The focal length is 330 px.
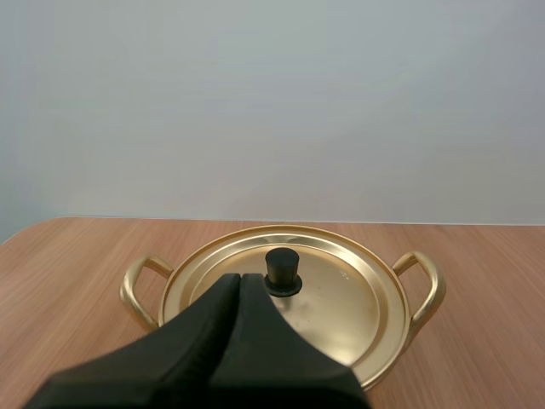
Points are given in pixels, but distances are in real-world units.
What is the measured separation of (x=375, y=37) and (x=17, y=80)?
400 mm

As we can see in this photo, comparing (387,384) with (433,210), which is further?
(433,210)

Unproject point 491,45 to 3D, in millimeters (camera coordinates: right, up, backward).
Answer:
(222, 165, -341)

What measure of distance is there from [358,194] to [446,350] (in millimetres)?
211

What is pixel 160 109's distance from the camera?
1.257 feet

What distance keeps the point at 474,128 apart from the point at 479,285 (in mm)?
180

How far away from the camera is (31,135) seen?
1.327 feet

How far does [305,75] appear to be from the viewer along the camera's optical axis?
36.0cm

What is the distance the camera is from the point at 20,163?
425 millimetres

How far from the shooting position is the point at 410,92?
1.200 ft

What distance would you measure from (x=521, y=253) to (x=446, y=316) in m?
0.159

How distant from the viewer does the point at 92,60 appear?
0.359 meters

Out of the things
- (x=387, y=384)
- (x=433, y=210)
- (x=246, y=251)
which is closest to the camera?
(x=387, y=384)

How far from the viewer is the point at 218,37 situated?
1.129ft

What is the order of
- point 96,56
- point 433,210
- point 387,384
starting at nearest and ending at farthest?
1. point 387,384
2. point 96,56
3. point 433,210

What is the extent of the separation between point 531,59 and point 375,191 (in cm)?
21.3

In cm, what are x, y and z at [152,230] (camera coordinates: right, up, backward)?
(-16.4, -3.5, -43.0)

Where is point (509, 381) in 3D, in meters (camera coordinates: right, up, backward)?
(0.172, -0.132, -0.244)

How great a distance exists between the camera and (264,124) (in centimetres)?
38.8

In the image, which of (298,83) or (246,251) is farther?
(298,83)

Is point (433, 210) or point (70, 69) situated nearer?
point (70, 69)

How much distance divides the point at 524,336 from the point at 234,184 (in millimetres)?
334

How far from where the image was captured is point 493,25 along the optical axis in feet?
1.092
